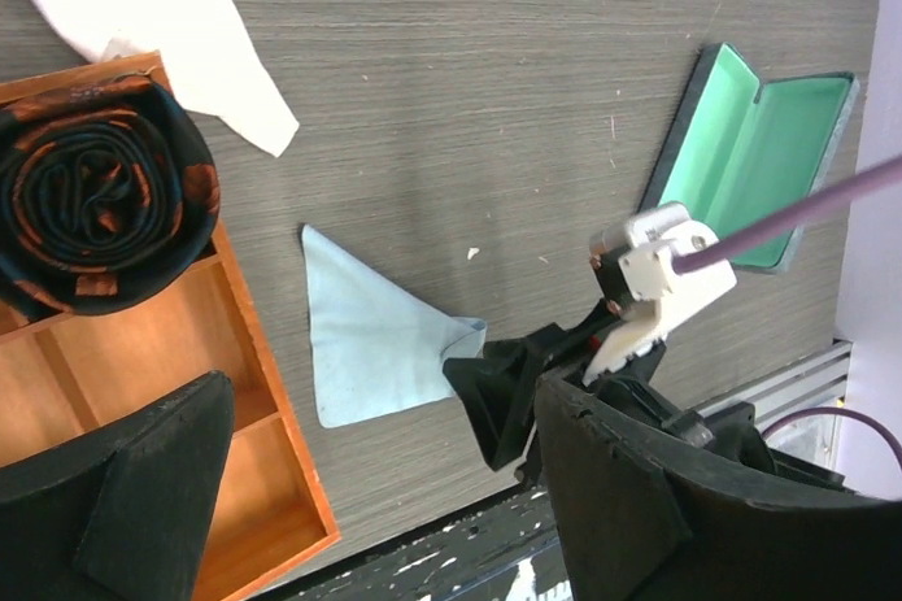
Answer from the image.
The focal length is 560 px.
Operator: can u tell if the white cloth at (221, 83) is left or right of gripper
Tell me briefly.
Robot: From the hand's current position, the white cloth at (221, 83) is to the left.
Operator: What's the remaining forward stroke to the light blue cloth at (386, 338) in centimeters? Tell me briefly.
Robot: The axial distance from the jaws to the light blue cloth at (386, 338) is 13.7 centimetres.
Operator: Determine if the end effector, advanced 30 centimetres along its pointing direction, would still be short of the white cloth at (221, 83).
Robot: no
